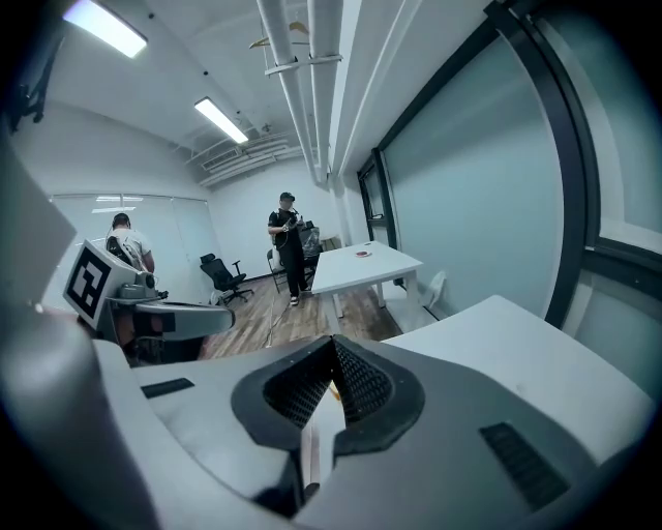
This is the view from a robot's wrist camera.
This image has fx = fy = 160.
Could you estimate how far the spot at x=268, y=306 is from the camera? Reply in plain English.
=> Along the camera's viewing axis, the spot at x=268, y=306 is 2.39 m out.
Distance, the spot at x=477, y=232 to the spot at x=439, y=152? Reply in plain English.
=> The 3D distance between the spot at x=477, y=232 and the spot at x=439, y=152 comes to 0.56 m.
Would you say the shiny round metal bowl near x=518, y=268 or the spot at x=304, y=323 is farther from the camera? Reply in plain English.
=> I don't see the shiny round metal bowl anywhere in the frame.
